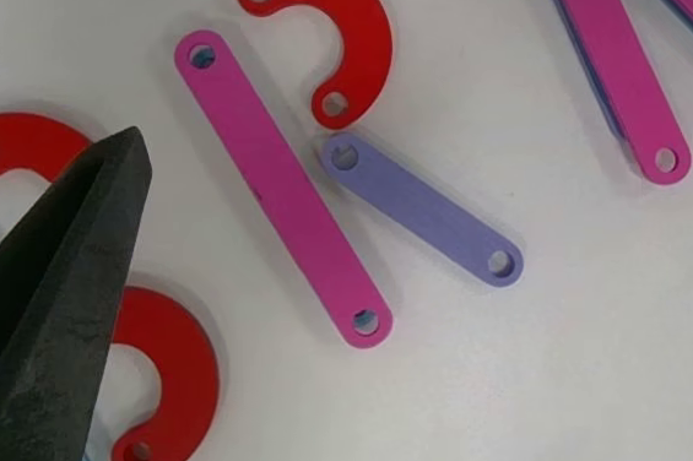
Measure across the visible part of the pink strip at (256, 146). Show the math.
Physical size ≈ 13.1 cm
Edges: (188, 36), (378, 343)
Size in pixels = sqrt((378 - 188)^2 + (343 - 36)^2) = 361 px
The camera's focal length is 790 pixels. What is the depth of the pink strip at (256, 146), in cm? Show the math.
Distance = focal length * physical size / size in pixels = 790 * 13.1 / 361 = 28.7 cm
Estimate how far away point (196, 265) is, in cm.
29.3
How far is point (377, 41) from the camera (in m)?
0.30
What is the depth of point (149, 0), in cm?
29.4
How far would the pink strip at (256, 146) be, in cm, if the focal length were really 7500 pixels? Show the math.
Distance = focal length * physical size / size in pixels = 7500 * 13.1 / 361 = 272.2 cm
